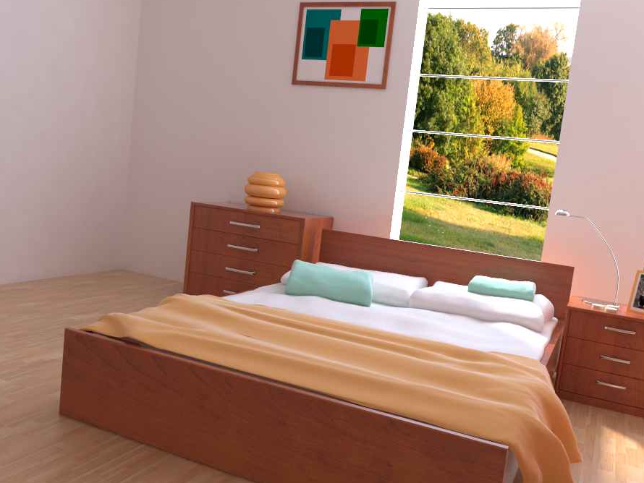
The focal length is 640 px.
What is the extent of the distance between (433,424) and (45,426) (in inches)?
48.6

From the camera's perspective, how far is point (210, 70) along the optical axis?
443cm

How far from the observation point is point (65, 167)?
4233 millimetres

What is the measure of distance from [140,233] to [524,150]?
130 inches

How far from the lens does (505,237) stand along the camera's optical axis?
5.69 metres

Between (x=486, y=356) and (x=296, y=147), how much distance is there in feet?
7.85

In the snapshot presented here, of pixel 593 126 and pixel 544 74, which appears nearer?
pixel 593 126

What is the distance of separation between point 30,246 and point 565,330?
3.20 m

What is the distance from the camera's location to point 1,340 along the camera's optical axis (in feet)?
9.30

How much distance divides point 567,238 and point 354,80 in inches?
62.2

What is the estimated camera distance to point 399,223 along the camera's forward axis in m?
4.08

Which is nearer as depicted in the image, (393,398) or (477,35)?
(393,398)

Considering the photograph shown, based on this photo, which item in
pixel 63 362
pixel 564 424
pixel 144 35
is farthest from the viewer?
pixel 144 35

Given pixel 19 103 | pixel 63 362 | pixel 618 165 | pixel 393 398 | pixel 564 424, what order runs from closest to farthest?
1. pixel 393 398
2. pixel 564 424
3. pixel 63 362
4. pixel 618 165
5. pixel 19 103

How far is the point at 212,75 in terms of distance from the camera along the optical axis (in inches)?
174

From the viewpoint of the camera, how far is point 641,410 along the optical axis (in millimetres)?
2786

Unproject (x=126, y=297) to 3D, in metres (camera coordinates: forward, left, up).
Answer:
(3.94, 1.20, -0.35)

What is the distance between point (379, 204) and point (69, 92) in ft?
7.03

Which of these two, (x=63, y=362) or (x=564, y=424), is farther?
(x=63, y=362)

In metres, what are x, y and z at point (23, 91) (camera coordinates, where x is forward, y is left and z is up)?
(3.86, 1.80, 0.90)

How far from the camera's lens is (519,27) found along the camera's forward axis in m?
5.55

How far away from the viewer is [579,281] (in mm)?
3516

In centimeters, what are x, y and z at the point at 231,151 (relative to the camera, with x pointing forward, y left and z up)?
(439, 62, 62)
